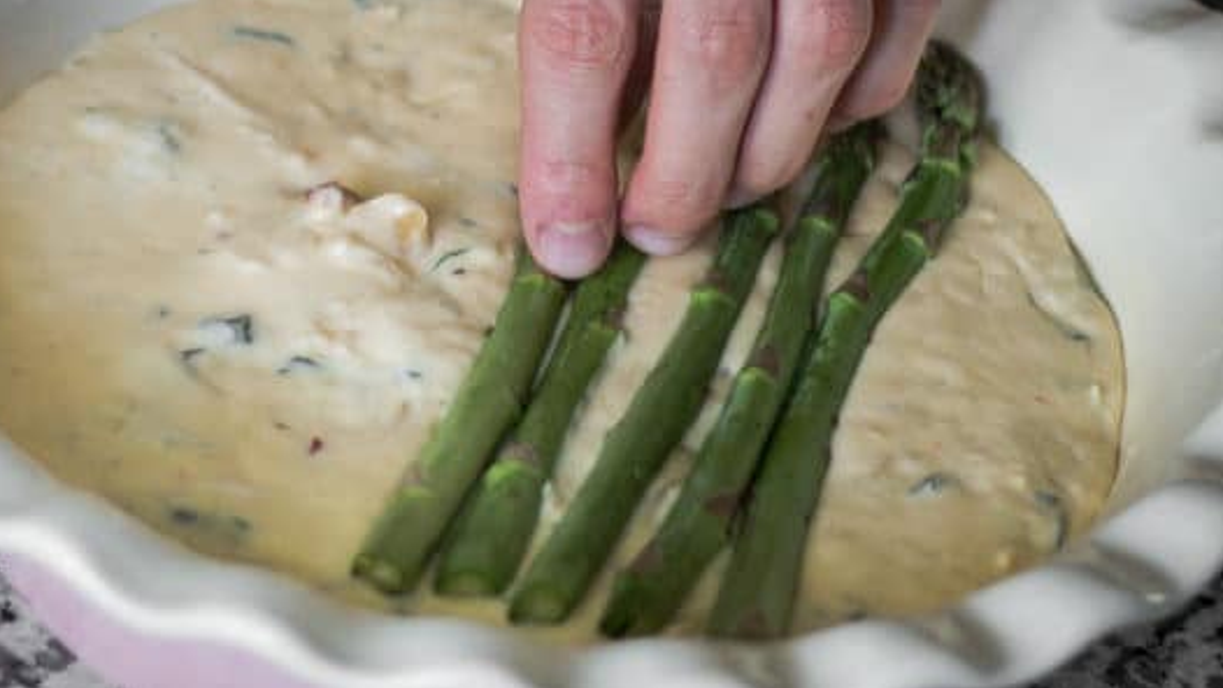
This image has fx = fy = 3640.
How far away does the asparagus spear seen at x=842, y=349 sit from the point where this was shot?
Approximately 24.6 in.
